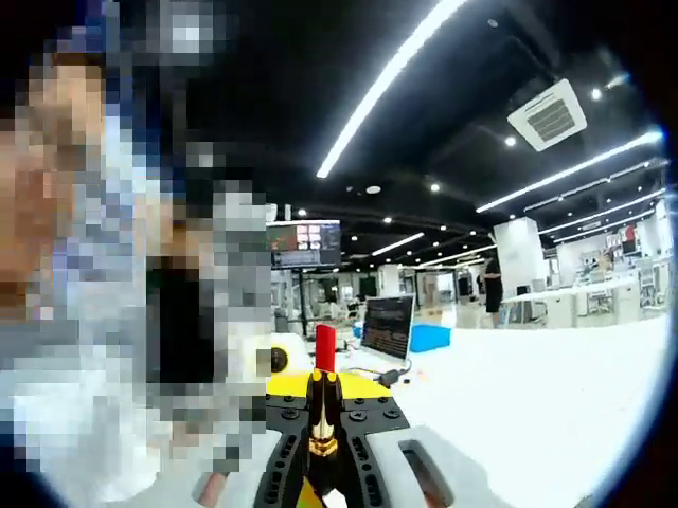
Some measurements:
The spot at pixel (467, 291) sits 627.3cm from the camera.
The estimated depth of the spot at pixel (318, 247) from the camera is 131.1cm.
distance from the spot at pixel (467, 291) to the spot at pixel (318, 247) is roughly 679.9cm
